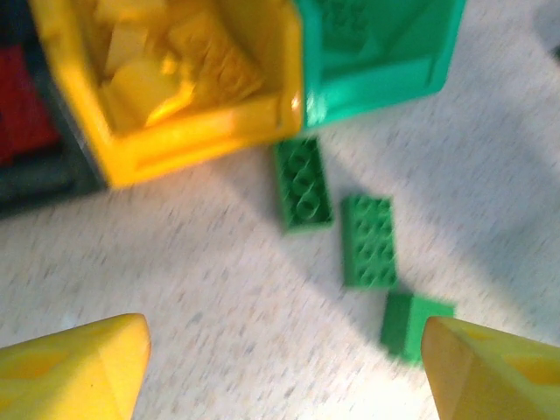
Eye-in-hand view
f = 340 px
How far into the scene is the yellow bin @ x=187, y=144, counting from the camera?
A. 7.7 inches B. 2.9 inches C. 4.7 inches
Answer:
A
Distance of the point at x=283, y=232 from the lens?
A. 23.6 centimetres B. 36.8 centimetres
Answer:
A
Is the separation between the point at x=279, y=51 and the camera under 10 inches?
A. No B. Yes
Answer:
B
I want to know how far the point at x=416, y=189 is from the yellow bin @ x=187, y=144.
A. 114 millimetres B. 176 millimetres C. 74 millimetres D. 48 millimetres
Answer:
B
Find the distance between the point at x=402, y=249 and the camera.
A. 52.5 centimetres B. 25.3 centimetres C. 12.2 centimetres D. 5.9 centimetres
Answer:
B
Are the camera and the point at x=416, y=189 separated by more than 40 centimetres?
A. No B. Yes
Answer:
A
